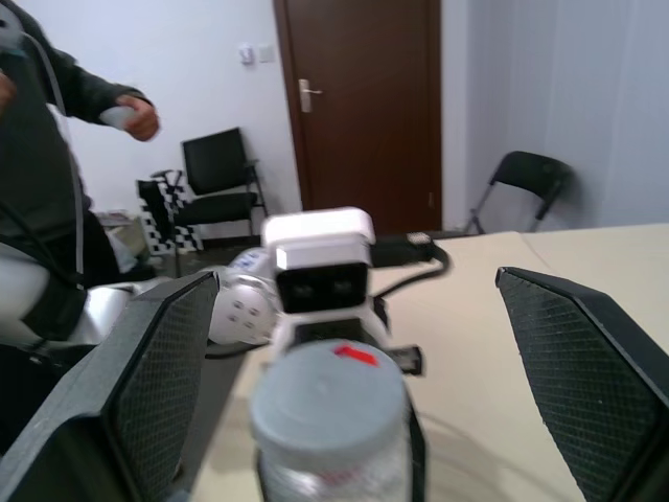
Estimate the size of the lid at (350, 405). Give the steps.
True span ≈ 4.7 cm
Endpoints: (251, 405), (405, 405)
Apparent span = 405 − 251 = 154 px
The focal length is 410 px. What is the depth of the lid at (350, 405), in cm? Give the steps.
Distance from the camera = focal length × true span ÷ apparent span = 410 × 4.7 ÷ 154 = 12.5 cm
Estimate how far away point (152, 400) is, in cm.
6.6
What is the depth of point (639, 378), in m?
0.059
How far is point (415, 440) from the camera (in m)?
0.164
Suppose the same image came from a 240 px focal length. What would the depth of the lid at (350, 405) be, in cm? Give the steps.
Distance from the camera = focal length × true span ÷ apparent span = 240 × 4.7 ÷ 154 = 7.3 cm
